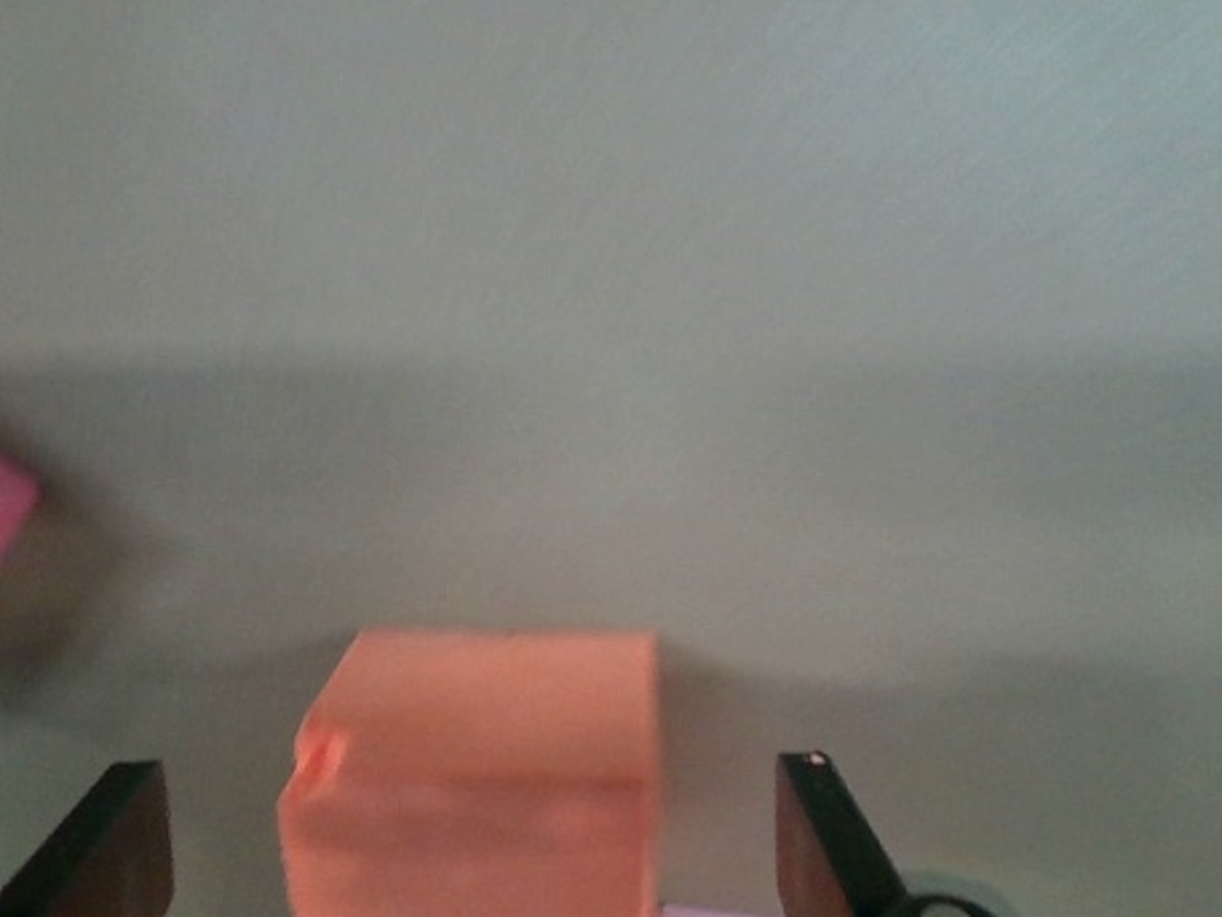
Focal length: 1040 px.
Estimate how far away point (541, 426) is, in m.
0.217
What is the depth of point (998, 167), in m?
0.199
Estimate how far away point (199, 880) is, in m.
0.244
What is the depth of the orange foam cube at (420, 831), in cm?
17.0
